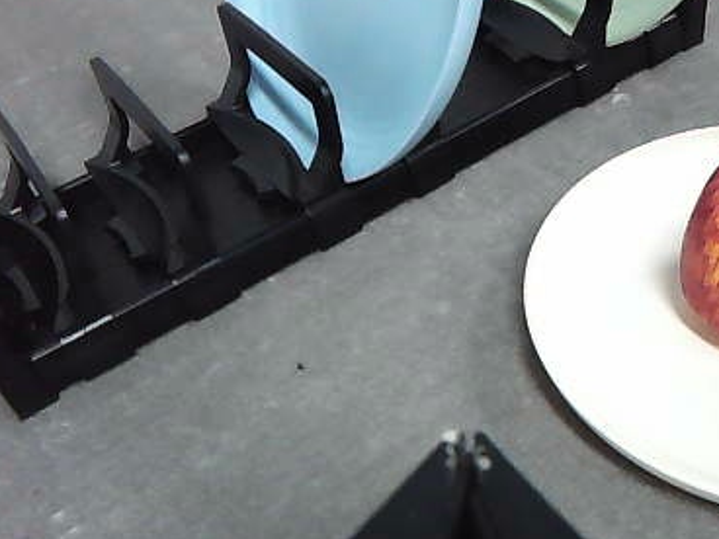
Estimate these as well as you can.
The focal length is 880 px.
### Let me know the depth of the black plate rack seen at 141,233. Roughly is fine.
I'd say 0.44 m.

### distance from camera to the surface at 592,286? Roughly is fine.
The camera is 0.36 m from the surface at 592,286.

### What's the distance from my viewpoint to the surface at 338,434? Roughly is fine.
It's about 0.35 m away.

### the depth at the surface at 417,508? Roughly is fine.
I'd estimate 0.10 m.

